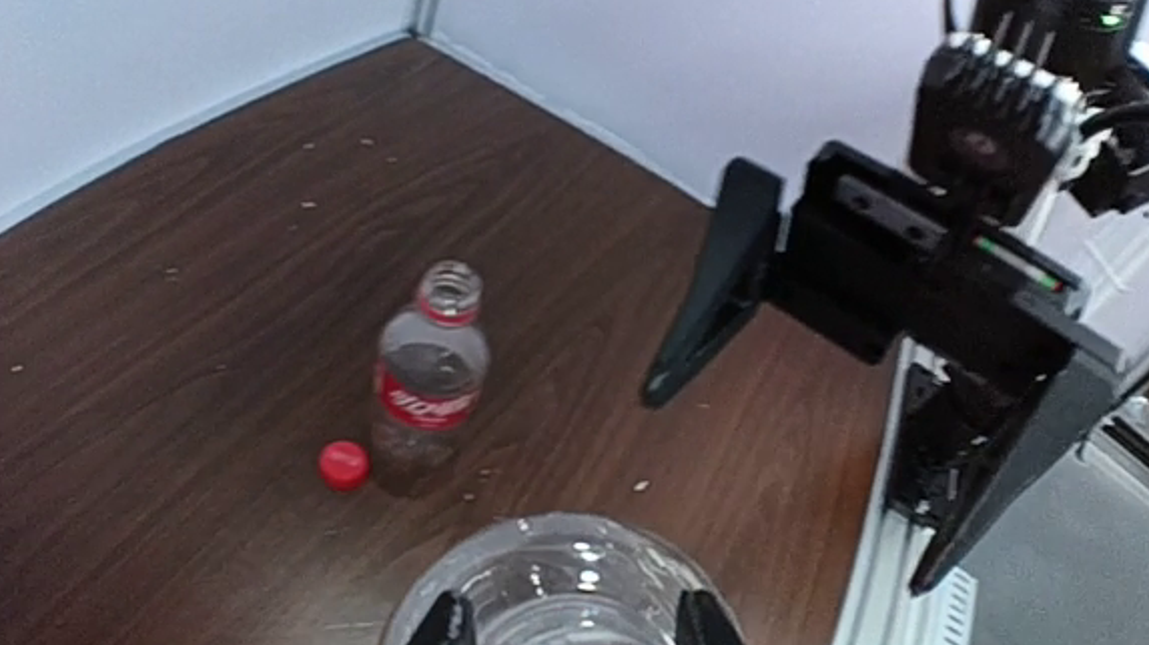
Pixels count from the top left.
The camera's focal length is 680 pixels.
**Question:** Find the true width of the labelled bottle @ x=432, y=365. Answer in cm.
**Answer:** 5.9 cm.

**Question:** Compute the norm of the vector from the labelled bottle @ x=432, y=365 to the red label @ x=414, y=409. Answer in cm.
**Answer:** 3.1 cm.

